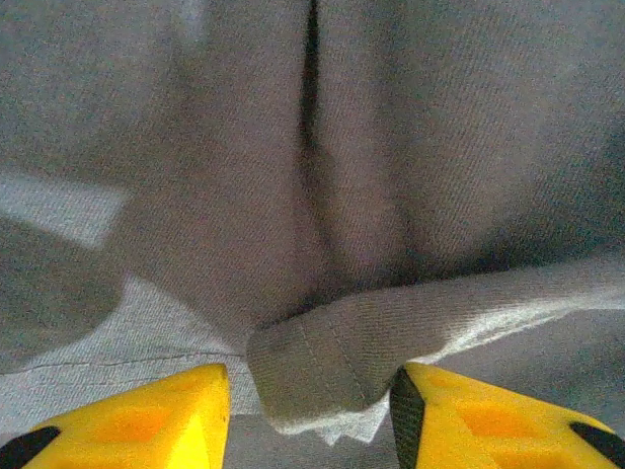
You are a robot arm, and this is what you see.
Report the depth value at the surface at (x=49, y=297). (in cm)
10.5 cm.

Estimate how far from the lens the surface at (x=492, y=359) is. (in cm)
13.0 cm.

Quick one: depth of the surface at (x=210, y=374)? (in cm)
8.2 cm.

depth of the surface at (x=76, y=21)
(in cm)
9.0 cm.

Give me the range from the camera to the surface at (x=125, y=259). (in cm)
10.4 cm.

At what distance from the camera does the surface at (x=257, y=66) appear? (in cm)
9.3 cm.

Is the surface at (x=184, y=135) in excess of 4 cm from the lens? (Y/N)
Y.

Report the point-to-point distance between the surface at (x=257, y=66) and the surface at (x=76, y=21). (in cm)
4.3 cm.

